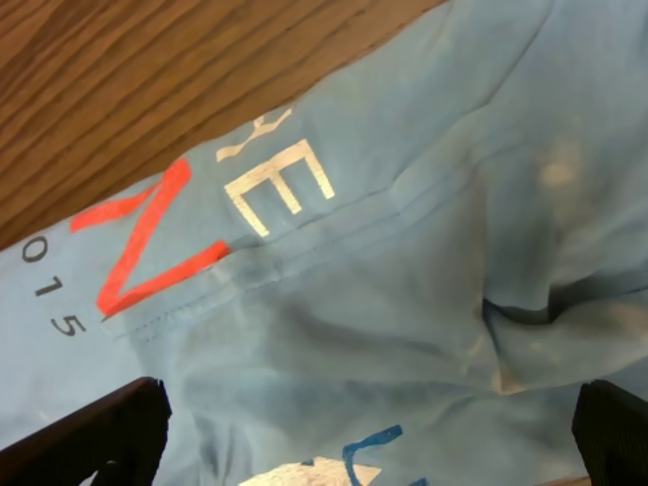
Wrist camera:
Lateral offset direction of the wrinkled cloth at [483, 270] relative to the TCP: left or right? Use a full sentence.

Relative to the end effector, the wrinkled cloth at [483, 270] falls on the right.

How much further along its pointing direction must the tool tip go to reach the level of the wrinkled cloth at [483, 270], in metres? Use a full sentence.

In the pointing direction, the distance still to close between the jaws and the wrinkled cloth at [483, 270] is 0.058 m.

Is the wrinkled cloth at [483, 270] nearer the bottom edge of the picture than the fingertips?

No.

